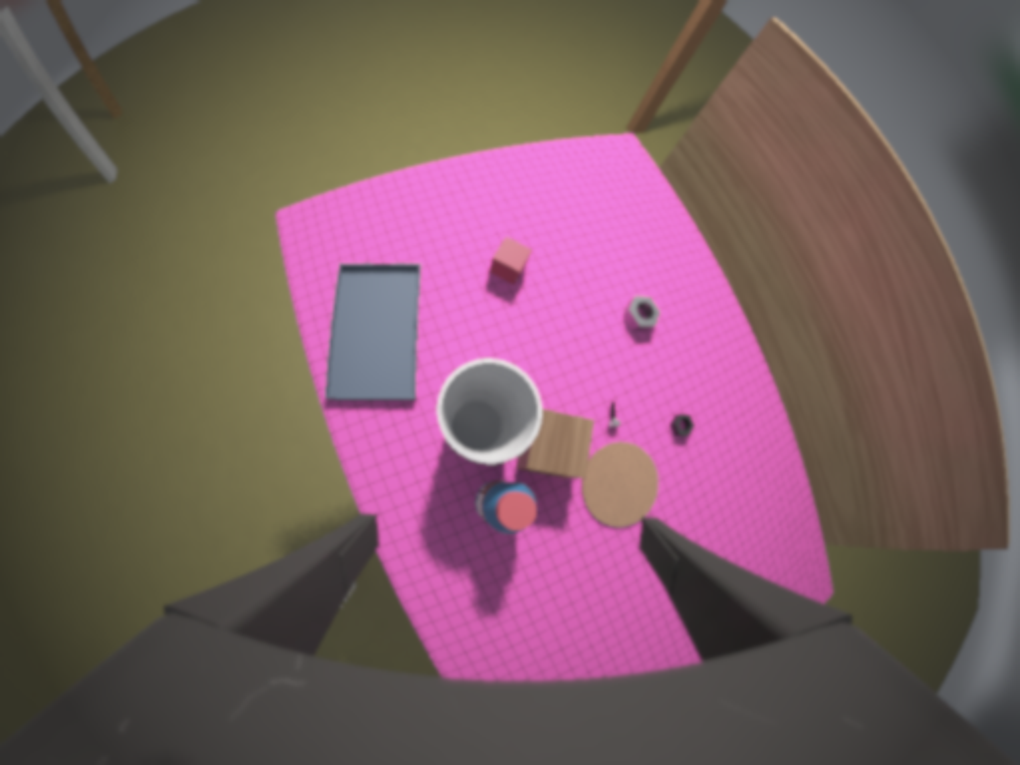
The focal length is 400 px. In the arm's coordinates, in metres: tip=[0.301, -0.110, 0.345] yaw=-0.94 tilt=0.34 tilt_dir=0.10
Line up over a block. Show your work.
Block: pixel (558, 447)
Spot straight below the gripper: (463, 496)
Offset right in the image ~ 0.082 m
Offset up in the image ~ 0.050 m
Image right, in the arm's axes = (cos(yaw), sin(yaw)) = (cos(-0.94), sin(-0.94)) = (0.590, -0.808)
Image up, in the arm's axes = (-sin(yaw), cos(yaw)) = (0.808, 0.590)
Move = offset right * image right + offset up * image up = 0.082 * (0.590, -0.808) + 0.050 * (0.808, 0.590) = (0.089, -0.037) m
New position = tip + move = (0.301, -0.110) + (0.089, -0.037) = (0.390, -0.147) m
Distance to move = sqrt(0.089**2 + (-0.037)**2) = 0.096 m
Lined up already (within 0.02 m)? 0.096 >= 0.02, so no
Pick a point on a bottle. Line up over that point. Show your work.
Bottle: pixel (509, 507)
Spot straight below the gripper: (463, 496)
Offset right in the image ~ 0.029 m
Offset up in the image ~ -0.001 m
Image right, in the arm's axes = (cos(yaw), sin(yaw)) = (cos(-0.94), sin(-0.94)) = (0.590, -0.808)
Image up, in the arm's axes = (-sin(yaw), cos(yaw)) = (0.808, 0.590)
Move = offset right * image right + offset up * image up = 0.029 * (0.590, -0.808) + (-0.001) * (0.808, 0.590) = (0.016, -0.024) m
New position = tip + move = (0.301, -0.110) + (0.016, -0.024) = (0.317, -0.134) m
Distance to move = sqrt(0.016**2 + (-0.024)**2) = 0.029 m
Lined up already (within 0.02 m)? 0.029 >= 0.02, so no
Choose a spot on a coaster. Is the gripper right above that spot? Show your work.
Coaster: pixel (620, 485)
Spot straight below the gripper: (463, 496)
Offset right in the image ~ 0.171 m
Offset up in the image ~ 0.012 m
Image right, in the arm's axes = (cos(yaw), sin(yaw)) = (cos(-0.94), sin(-0.94)) = (0.590, -0.808)
Image up, in the arm's axes = (-sin(yaw), cos(yaw)) = (0.808, 0.590)
Move = offset right * image right + offset up * image up = 0.171 * (0.590, -0.808) + 0.012 * (0.808, 0.590) = (0.111, -0.131) m
New position = tip + move = (0.301, -0.110) + (0.111, -0.131) = (0.412, -0.241) m
Distance to move = sqrt(0.111**2 + (-0.131)**2) = 0.172 m
Lined up (within 0.02 m)? 0.172 >= 0.02, so no
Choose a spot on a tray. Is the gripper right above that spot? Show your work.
Tray: pixel (373, 333)
Spot straight below the gripper: (463, 496)
Offset right in the image ~ -0.104 m
Offset up in the image ~ 0.166 m
Image right, in the arm's axes = (cos(yaw), sin(yaw)) = (cos(-0.94), sin(-0.94)) = (0.590, -0.808)
Image up, in the arm's axes = (-sin(yaw), cos(yaw)) = (0.808, 0.590)
Move = offset right * image right + offset up * image up = -0.104 * (0.590, -0.808) + 0.166 * (0.808, 0.590) = (0.073, 0.182) m
New position = tip + move = (0.301, -0.110) + (0.073, 0.182) = (0.374, 0.072) m
Distance to move = sqrt(0.073**2 + 0.182**2) = 0.196 m
Lined up (within 0.02 m)? 0.196 >= 0.02, so no
